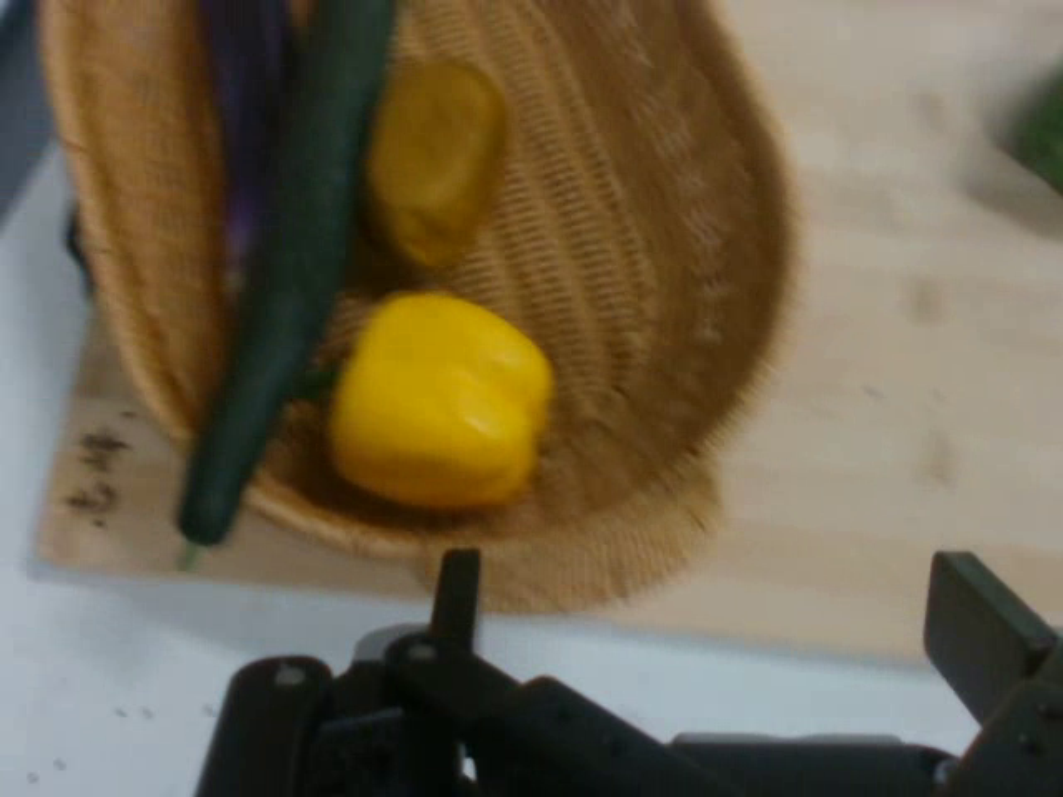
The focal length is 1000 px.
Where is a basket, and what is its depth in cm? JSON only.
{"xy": [633, 248], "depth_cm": 44.5}
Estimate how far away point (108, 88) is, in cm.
42.8
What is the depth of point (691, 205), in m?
0.43
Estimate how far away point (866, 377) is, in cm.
43.2
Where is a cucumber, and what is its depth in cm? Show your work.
Location: (301, 256)
Endpoints: (253, 261), (343, 285)
Size in pixels = √((343 - 253)² + (285 - 261)²) = 93 px
Actual size ≈ 3.4 cm
Depth = focal length × actual size / size in pixels = 1000 × 3.4 / 93 = 36.6 cm
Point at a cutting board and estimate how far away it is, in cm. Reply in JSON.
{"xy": [902, 439], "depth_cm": 42.3}
